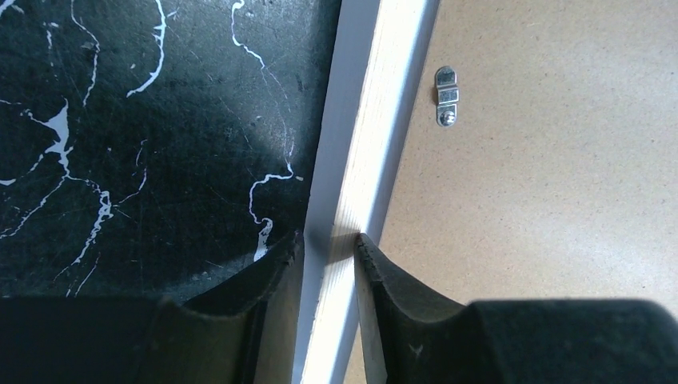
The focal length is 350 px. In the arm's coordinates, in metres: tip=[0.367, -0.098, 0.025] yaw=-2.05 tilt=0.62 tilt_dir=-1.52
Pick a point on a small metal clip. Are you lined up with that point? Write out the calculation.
Small metal clip: at (445, 76)
Going straight down, the gripper lands at: (327, 236)
Offset right in the image ≈ 0.058 m
Offset up in the image ≈ 0.059 m
Image right, in the arm's axes = (cos(yaw), sin(yaw)) = (cos(-2.05), sin(-2.05)) = (-0.461, -0.887)
Image up, in the arm's axes = (-sin(yaw), cos(yaw)) = (0.887, -0.461)
Move = offset right × image right + offset up × image up = 0.058 × (-0.461, -0.887) + 0.059 × (0.887, -0.461) = (0.026, -0.079) m
New position = tip + move = (0.367, -0.098) + (0.026, -0.079) = (0.393, -0.177) m
Length of the move = √(0.026² + (-0.079)²) = 0.083 m
Lined up (within 0.02 m)? 0.083 ≥ 0.02, so no
